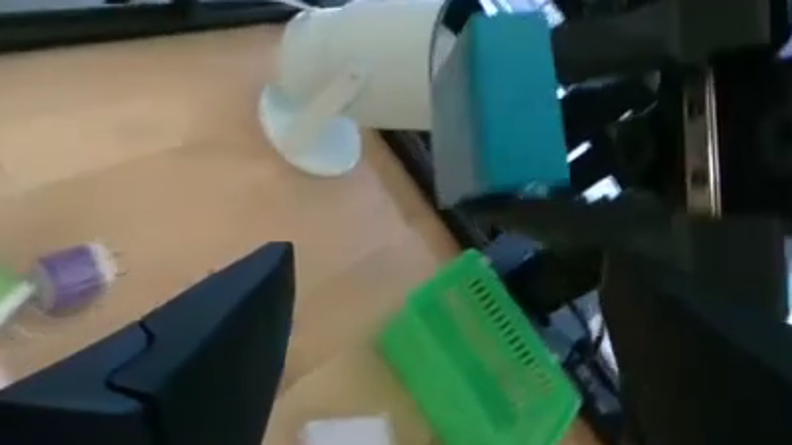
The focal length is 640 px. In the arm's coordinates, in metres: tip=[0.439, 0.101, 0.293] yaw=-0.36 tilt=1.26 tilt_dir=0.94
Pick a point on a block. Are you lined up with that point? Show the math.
Block: at (499, 125)
Going straight down, the gripper lands: below the image
Gap right in the image ≈ 0.002 m
Gap up in the image ≈ 0.026 m
Image right, in the arm's axes = (cos(yaw), sin(yaw)) = (cos(-0.36), sin(-0.36)) = (0.936, -0.352)
Image up, in the arm's axes = (-sin(yaw), cos(yaw)) = (0.352, 0.936)
Move = gap right · image right + gap up · image up = 0.002 · (0.936, -0.352) + 0.026 · (0.352, 0.936) = (0.011, 0.024) m
New position = tip + move = (0.439, 0.101) + (0.011, 0.024) = (0.450, 0.125) m
Distance to move = √(0.011² + 0.024²) = 0.026 m
Lined up (within 0.02 m)? 0.026 ≥ 0.02, so no
